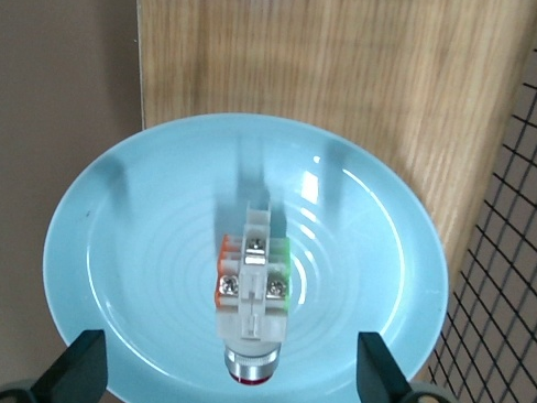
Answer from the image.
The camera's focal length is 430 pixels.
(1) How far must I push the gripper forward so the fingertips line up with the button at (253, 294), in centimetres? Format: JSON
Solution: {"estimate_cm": 0.6}
